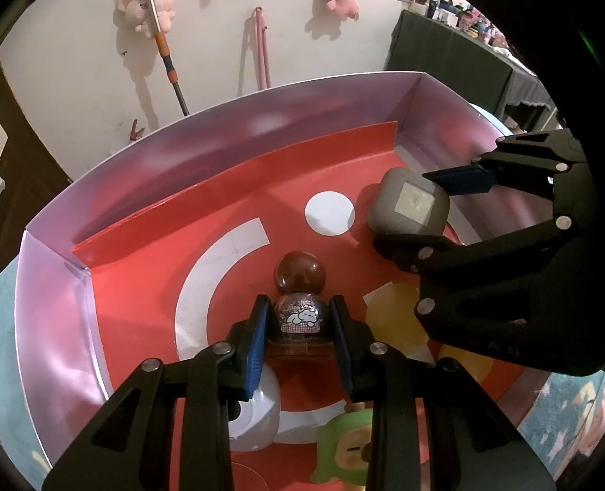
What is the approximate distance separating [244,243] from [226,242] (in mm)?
11

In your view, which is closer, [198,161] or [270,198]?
[198,161]

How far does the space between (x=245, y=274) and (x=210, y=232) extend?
3.5 cm

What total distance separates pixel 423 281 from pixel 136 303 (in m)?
0.158

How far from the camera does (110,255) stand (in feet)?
0.407

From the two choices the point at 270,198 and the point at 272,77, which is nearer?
the point at 270,198

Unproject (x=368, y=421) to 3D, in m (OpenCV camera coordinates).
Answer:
(0.028, 0.073, 0.077)

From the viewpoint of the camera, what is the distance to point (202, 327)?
117 millimetres

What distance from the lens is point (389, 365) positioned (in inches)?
2.64

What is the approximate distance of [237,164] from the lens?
0.136 metres

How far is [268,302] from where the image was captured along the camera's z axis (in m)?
0.112

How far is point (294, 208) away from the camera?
146 millimetres

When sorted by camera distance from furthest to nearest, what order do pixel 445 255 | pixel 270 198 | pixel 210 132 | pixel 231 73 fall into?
1. pixel 231 73
2. pixel 270 198
3. pixel 210 132
4. pixel 445 255

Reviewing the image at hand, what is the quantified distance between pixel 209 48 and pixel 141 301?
0.939 meters

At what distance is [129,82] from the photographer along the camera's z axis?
0.572 meters

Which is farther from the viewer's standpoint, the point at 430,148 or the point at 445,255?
the point at 430,148

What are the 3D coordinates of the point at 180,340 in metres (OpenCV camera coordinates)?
(-0.067, 0.053, 0.113)

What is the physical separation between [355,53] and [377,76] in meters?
1.068

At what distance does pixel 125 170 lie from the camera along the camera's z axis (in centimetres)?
9.8

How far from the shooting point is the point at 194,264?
0.131 m

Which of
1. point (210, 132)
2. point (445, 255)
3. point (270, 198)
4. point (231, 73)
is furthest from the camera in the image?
point (231, 73)

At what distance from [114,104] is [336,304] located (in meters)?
1.087

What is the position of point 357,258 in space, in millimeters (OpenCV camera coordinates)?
(32, 7, 135)
